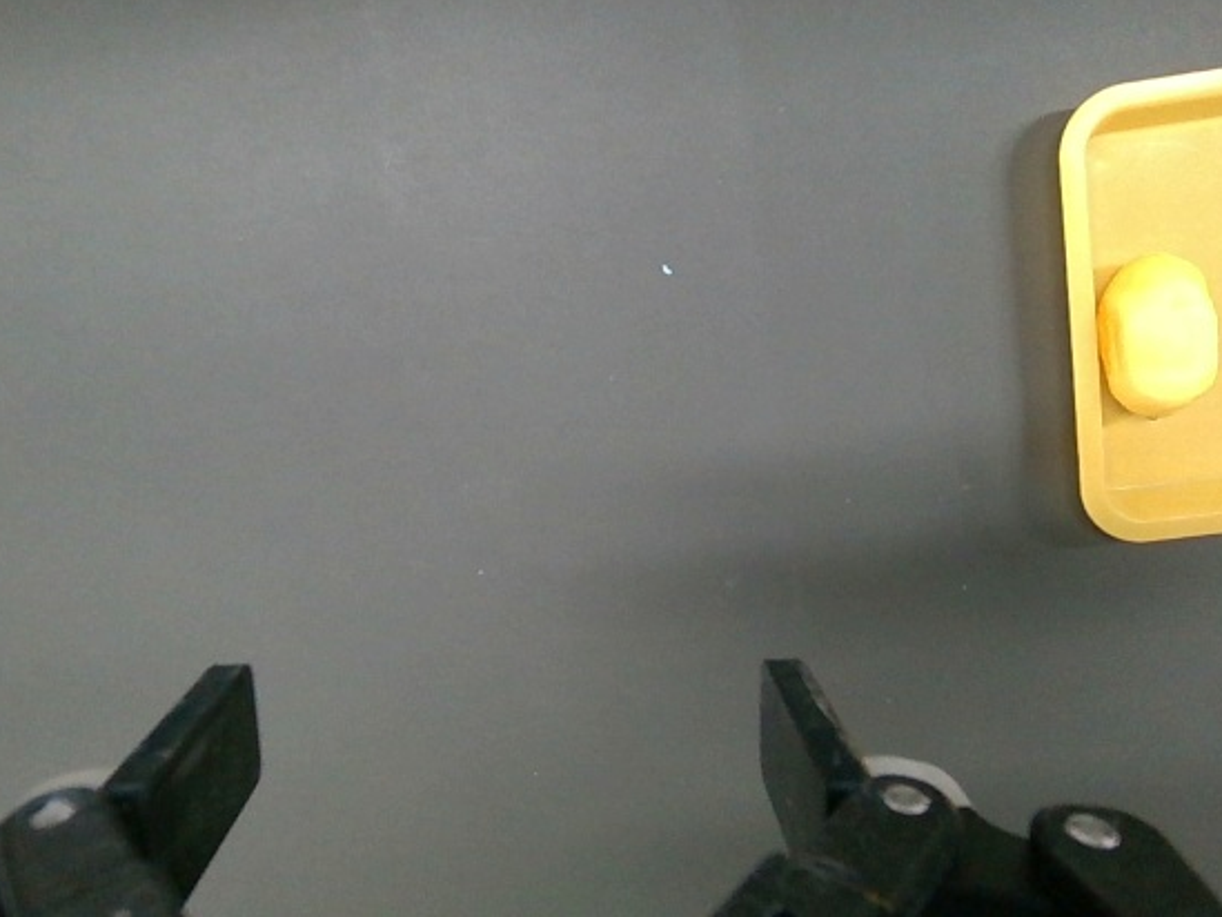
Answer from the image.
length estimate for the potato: 9.0 cm
